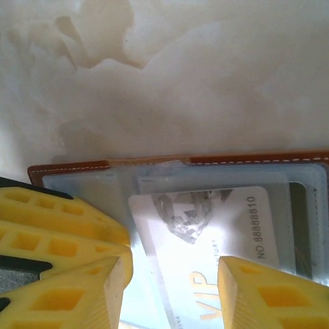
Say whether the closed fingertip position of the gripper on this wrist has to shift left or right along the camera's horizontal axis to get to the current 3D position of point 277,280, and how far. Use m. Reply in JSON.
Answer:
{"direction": "right", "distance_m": 0.028}

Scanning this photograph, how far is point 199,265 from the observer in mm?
109

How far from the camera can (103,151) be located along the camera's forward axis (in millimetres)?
130

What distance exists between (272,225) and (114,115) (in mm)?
77

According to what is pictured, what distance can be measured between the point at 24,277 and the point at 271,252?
8.0 cm

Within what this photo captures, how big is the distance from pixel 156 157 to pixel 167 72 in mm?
35

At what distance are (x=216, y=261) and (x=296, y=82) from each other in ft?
0.230

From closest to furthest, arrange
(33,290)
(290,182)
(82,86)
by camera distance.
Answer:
1. (33,290)
2. (290,182)
3. (82,86)

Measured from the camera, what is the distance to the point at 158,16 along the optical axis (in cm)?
9.2

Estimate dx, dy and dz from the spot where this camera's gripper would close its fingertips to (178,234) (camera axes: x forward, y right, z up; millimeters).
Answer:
(15, 3, 8)

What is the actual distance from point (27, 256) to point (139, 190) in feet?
0.159

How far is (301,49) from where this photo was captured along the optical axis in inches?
2.96

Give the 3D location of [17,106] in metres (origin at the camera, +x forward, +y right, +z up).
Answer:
(0.150, -0.081, 0.032)

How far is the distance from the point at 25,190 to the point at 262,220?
0.104 metres

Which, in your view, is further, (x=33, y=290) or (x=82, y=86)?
(x=82, y=86)

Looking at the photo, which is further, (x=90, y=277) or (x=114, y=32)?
(x=114, y=32)

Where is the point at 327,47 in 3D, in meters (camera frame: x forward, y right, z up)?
(0.072, 0.044, 0.032)

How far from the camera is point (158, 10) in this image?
0.300 feet

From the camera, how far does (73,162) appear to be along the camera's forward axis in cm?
14.4

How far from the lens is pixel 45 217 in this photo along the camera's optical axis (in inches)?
4.45

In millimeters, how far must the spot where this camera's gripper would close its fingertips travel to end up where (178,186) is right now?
30

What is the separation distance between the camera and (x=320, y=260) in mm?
94

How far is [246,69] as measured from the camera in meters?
0.085

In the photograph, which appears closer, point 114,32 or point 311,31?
point 311,31

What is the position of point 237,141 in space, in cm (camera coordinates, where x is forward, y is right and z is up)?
(9.5, 2.6, 0.8)

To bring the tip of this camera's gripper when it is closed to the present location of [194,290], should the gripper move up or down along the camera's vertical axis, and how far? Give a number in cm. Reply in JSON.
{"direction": "down", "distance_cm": 1.8}

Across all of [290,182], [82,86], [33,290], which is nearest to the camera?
[33,290]
